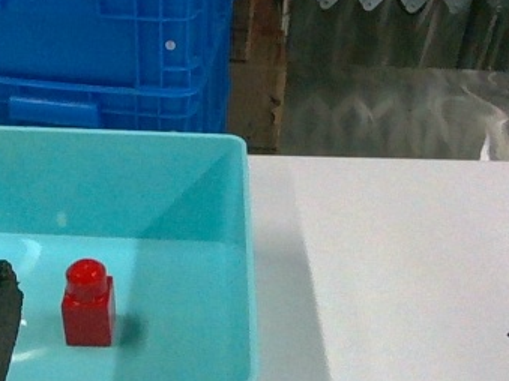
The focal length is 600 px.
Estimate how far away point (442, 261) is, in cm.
50.3
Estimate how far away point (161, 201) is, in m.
0.485
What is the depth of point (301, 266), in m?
0.489
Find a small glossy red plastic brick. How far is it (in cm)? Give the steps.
Pixel: (87, 296)
Edge pixels: (62, 302), (113, 302)
Size in the image = 113 - 62 = 51 px
Real size: about 3.2 cm
Depth = focal length * real size / size in the image = 600 * 3.2 / 51 = 37.6 cm
